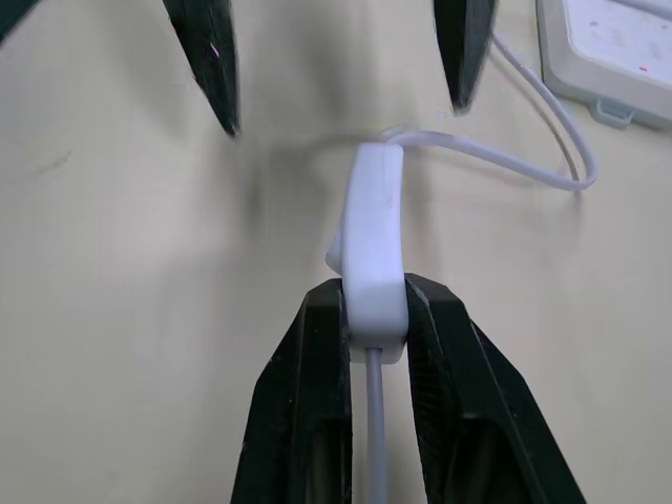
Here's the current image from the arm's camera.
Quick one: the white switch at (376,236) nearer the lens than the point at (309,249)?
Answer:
Yes.
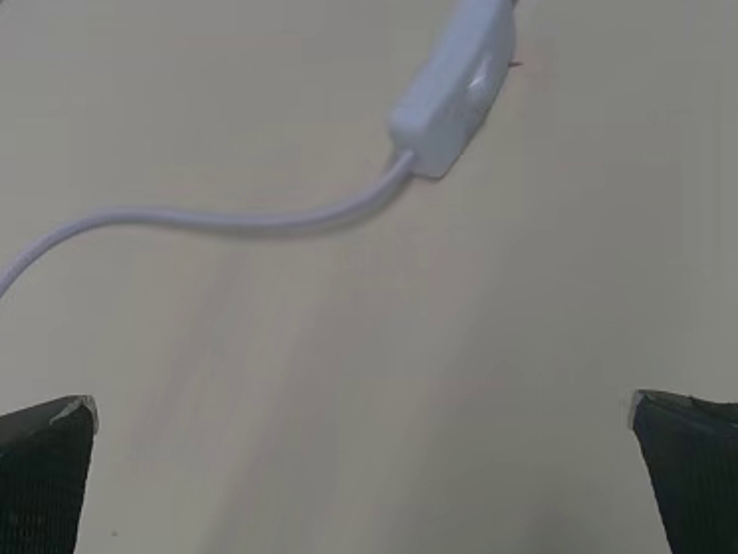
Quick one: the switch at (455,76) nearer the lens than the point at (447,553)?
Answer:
No.
